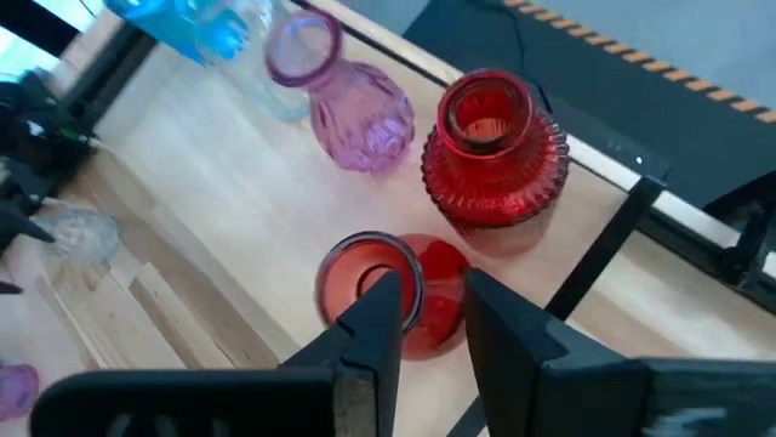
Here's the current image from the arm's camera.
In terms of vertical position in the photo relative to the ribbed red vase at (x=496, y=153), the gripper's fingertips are further down.
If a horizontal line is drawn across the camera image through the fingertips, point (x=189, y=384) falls below it.
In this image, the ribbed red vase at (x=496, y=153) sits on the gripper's right.
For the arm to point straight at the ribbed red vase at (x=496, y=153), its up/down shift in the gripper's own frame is 3 cm up.
